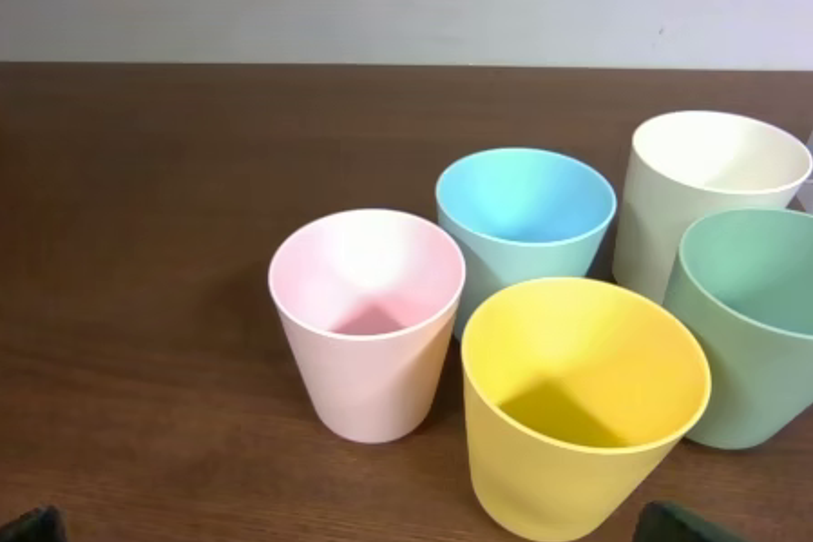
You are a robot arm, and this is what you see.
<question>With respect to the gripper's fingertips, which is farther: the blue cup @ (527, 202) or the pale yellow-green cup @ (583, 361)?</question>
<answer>The blue cup.</answer>
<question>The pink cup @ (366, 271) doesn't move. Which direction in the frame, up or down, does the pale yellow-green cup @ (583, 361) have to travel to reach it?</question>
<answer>Up.</answer>
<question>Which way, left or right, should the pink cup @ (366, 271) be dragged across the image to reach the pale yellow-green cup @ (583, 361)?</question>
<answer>Right.</answer>
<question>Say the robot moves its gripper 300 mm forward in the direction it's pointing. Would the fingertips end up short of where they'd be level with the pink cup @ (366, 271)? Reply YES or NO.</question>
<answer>NO.</answer>
